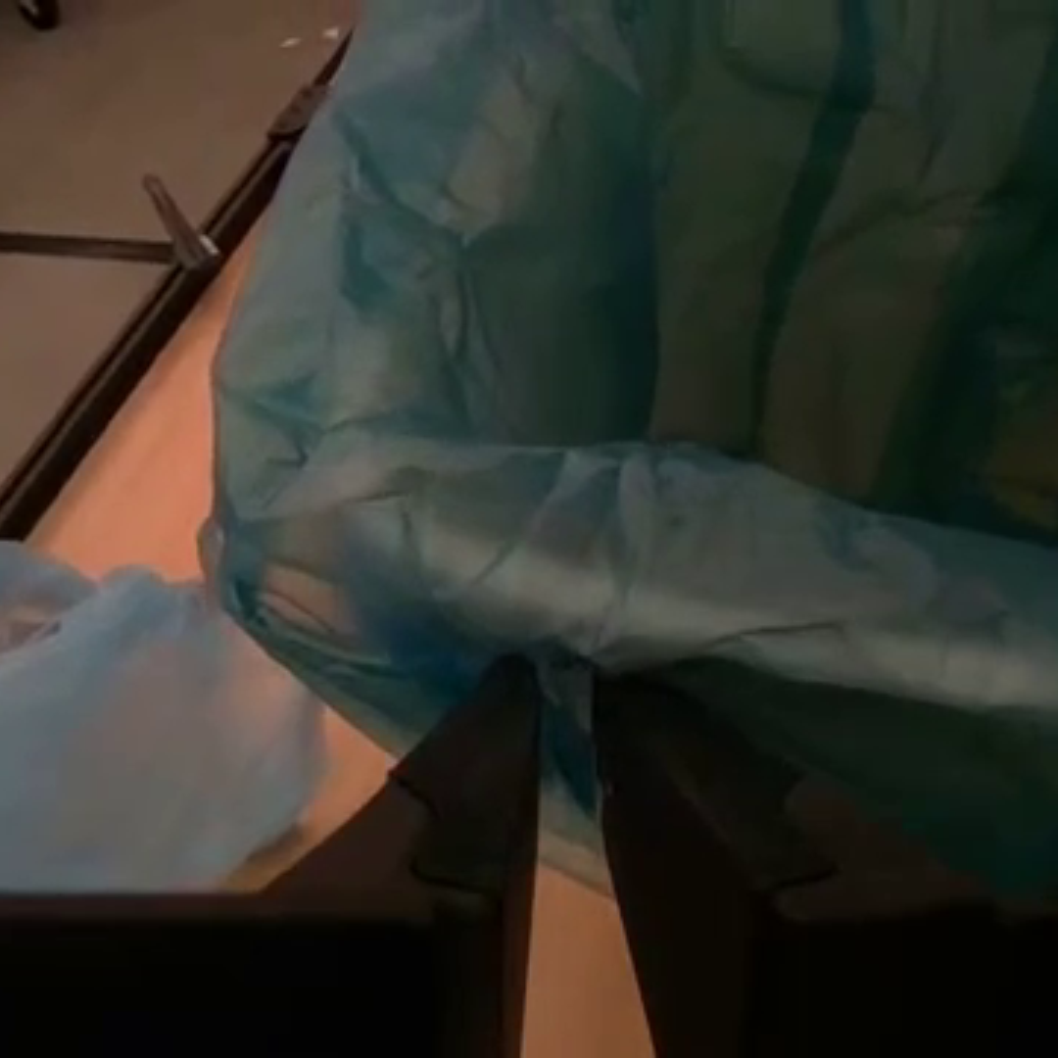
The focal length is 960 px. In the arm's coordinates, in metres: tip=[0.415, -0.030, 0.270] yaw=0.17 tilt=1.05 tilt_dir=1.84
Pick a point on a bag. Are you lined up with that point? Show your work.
Bag: at (77, 759)
Spot straight below the gripper: (573, 703)
Offset right in the image ≈ -0.158 m
Offset up in the image ≈ 0.076 m, ignoring height (the point only appears below the landing spot because of the viewpoint)
Image right, in the arm's axes = (cos(yaw), sin(yaw)) = (cos(0.17), sin(0.17)) = (0.986, 0.169)
Image up, in the arm's axes = (-sin(yaw), cos(yaw)) = (-0.169, 0.986)
Move = offset right × image right + offset up × image up = -0.158 × (0.986, 0.169) + 0.076 × (-0.169, 0.986) = (-0.169, 0.048) m
Goal = tip + move = (0.415, -0.030) + (-0.169, 0.048) = (0.246, 0.018) m
Distance to move = √((-0.169)² + 0.048²) = 0.176 m
Lined up (within 0.02 m)? 0.176 ≥ 0.02, so no
